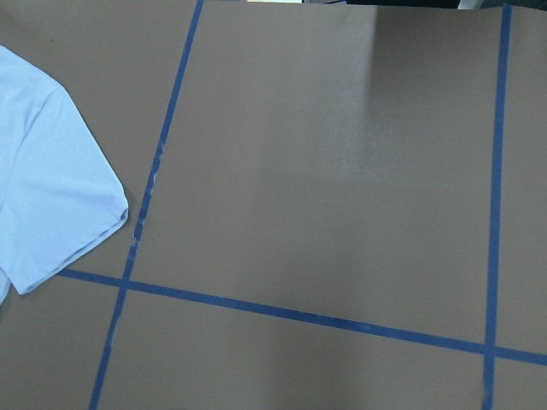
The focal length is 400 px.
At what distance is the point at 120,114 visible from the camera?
0.534m

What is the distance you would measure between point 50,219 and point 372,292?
40.6 cm

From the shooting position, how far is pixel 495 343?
1.288ft

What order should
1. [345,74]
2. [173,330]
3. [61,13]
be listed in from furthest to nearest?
1. [61,13]
2. [345,74]
3. [173,330]

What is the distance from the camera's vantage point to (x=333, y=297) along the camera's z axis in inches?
16.83

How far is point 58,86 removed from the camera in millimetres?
562

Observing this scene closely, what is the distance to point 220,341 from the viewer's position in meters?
0.433

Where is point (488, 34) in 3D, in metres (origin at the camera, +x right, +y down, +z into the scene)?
(0.262, -0.207, 0.483)

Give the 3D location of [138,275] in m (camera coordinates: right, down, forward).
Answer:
(-0.162, 0.085, 0.468)

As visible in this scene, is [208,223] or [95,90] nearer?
[208,223]

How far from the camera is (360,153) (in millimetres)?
467

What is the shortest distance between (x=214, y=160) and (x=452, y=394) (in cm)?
36.3

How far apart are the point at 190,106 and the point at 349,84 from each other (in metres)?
0.207

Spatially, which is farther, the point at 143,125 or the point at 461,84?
the point at 143,125

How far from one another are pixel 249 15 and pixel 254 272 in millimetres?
352

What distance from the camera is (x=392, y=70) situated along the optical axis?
48.9 cm

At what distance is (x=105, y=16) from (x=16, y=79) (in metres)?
0.159

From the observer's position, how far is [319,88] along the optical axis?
1.636ft

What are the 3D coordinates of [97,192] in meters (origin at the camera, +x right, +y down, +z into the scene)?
(-0.226, -0.014, 0.505)

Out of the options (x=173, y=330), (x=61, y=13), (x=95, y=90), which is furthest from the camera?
(x=61, y=13)

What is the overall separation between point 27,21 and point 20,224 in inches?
12.82

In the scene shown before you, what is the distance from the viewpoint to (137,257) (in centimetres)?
47.5

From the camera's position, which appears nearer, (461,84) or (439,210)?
(439,210)
